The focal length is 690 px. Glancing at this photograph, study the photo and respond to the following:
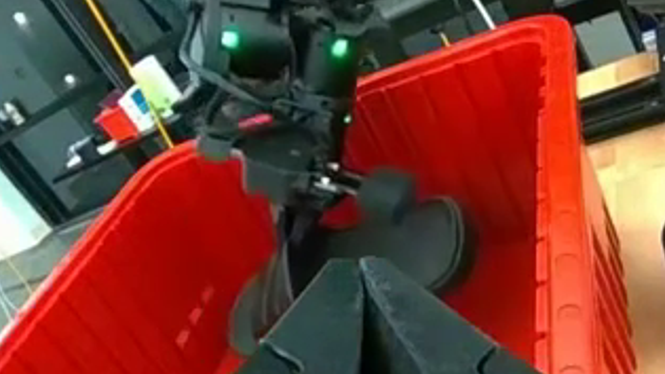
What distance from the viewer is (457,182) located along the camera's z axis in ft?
2.10

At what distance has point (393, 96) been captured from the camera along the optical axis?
610 mm

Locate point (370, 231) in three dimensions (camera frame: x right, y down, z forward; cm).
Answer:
(3.3, 3.9, 60.7)

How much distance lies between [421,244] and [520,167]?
0.12 meters

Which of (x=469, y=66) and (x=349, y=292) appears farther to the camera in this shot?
(x=469, y=66)

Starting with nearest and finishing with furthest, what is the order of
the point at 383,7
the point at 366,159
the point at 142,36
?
1. the point at 366,159
2. the point at 383,7
3. the point at 142,36

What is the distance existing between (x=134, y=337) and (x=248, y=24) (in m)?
0.31

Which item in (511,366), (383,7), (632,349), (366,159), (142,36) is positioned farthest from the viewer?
(142,36)

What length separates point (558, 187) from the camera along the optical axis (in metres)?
0.35

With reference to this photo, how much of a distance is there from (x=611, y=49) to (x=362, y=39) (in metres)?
0.64

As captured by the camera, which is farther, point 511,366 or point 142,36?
point 142,36

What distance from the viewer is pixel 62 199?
5258 mm

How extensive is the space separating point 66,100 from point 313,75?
4708 mm

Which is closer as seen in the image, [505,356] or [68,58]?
[505,356]

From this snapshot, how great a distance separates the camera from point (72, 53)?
4.60m

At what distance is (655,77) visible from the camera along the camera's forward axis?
762mm

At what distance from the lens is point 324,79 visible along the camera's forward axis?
1.735 ft

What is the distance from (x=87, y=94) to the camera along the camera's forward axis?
474.5 cm

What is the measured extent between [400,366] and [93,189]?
5358mm

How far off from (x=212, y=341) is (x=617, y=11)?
2.371 ft

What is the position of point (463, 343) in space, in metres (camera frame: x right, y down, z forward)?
(0.014, 0.017, 0.075)

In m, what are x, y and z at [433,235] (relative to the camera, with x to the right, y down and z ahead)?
(0.082, 0.039, 0.564)

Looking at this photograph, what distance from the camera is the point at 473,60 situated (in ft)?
1.88
